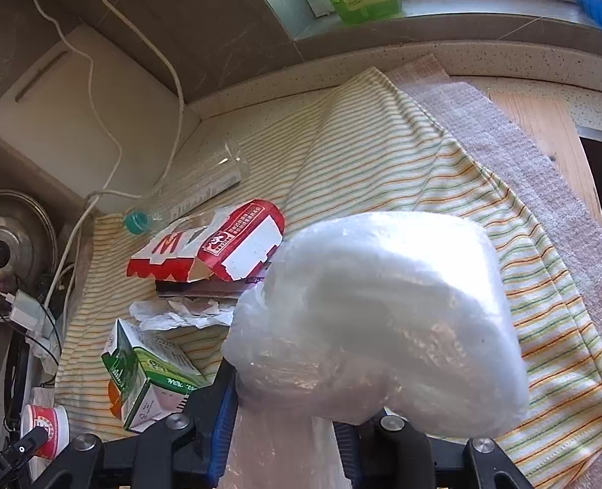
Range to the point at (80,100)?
413 mm.
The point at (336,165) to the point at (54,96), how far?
505 mm.
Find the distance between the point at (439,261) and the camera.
77 mm.
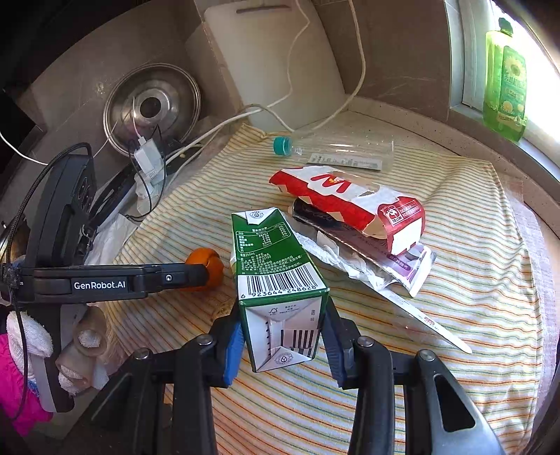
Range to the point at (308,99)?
421 mm.
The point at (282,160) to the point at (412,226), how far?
250 mm.
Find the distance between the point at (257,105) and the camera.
344 mm.
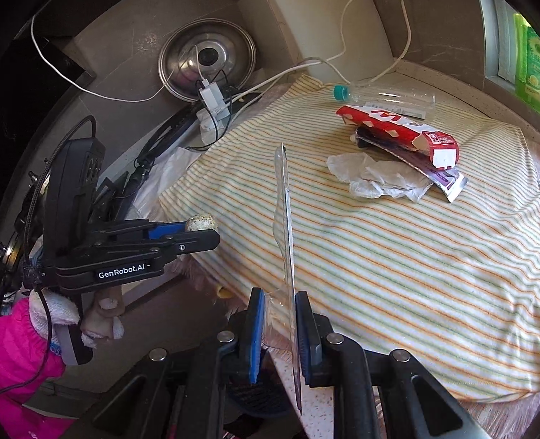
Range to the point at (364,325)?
143 mm.
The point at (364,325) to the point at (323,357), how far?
99 mm.
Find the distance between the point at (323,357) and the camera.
66 mm.
